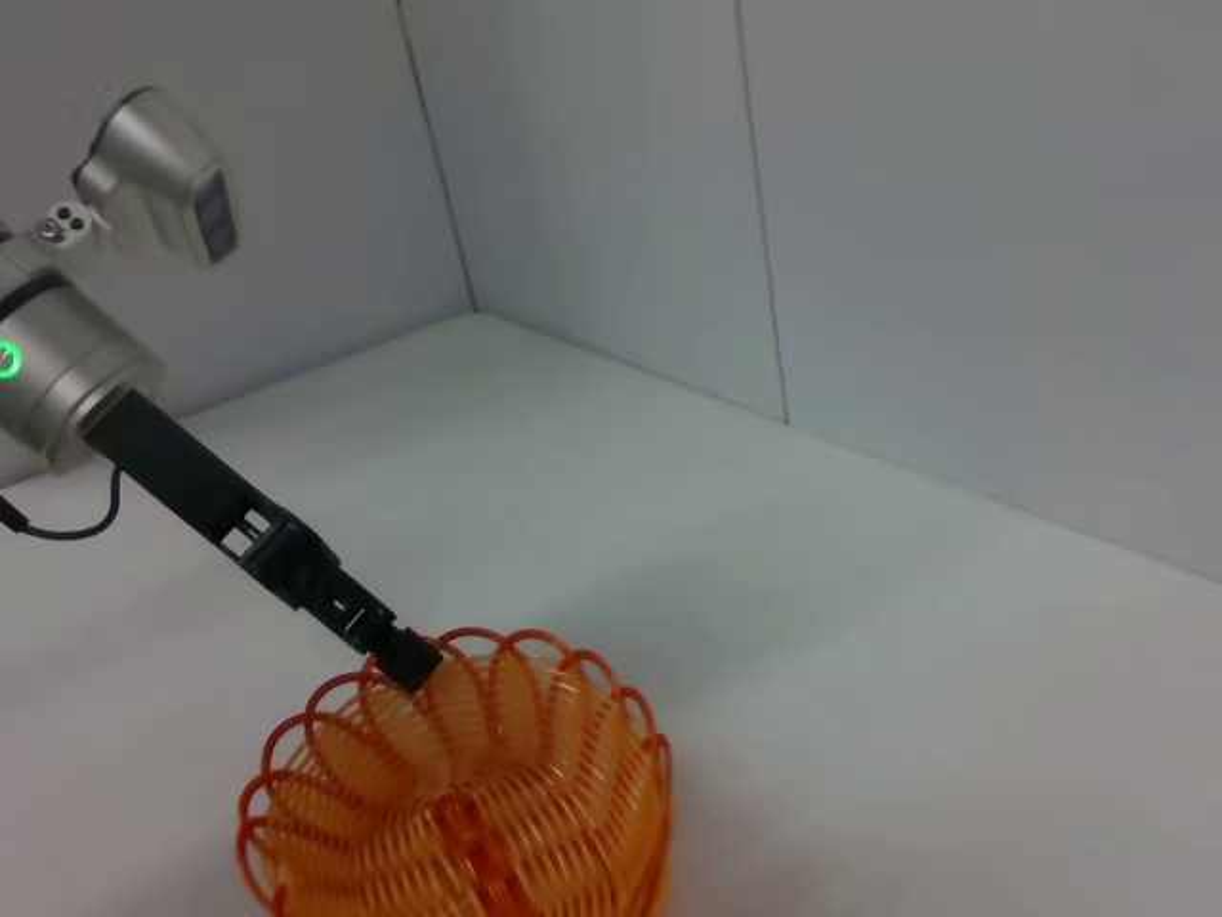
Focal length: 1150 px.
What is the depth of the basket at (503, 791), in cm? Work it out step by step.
Actual size ≈ 13.7 cm
Opposite edges: (260, 772), (671, 772)
Apparent size = 671 - 260 = 411 px
Depth = focal length * actual size / apparent size = 1150 * 13.7 / 411 = 38.3 cm
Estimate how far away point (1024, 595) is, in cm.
47.8
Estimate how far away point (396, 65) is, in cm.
88.6
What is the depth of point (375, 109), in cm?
88.7
